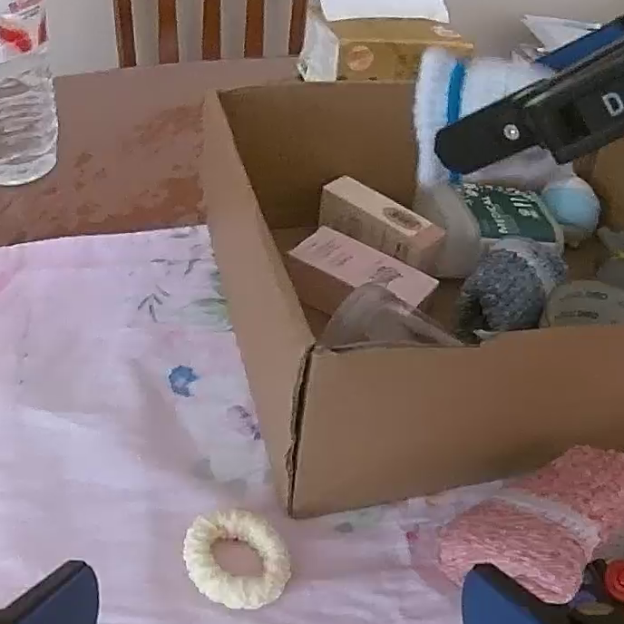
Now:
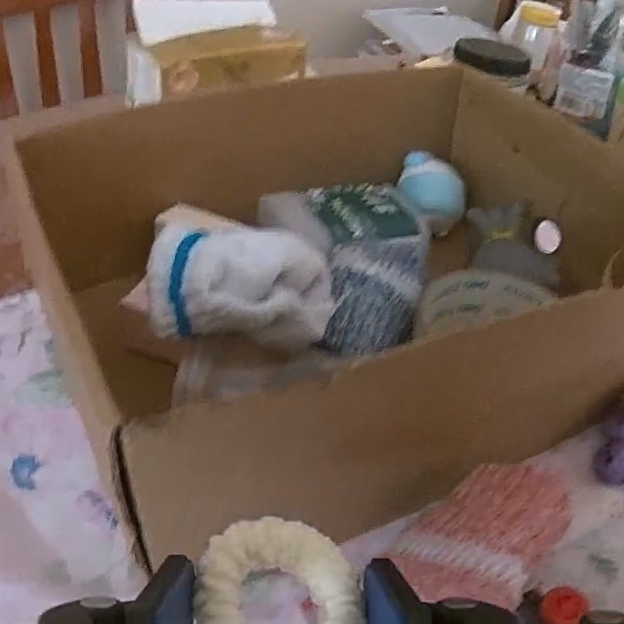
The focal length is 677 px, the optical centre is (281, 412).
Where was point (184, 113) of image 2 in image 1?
[369, 95]
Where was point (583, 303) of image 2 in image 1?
out of view
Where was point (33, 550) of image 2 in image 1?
[182, 447]
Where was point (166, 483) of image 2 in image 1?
[334, 402]
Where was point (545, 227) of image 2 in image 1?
out of view
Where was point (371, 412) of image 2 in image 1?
[503, 378]
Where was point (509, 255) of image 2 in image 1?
out of view
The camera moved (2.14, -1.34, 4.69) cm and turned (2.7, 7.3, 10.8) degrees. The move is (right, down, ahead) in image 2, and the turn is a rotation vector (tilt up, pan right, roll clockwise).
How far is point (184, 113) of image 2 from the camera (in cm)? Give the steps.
In image 1: (369, 95)
Lens distortion: too large to triangulate
Depth ~ 33.4 cm
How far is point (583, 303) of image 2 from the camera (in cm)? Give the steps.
In image 1: out of view, so can't triangulate
Depth ~ 21.8 cm
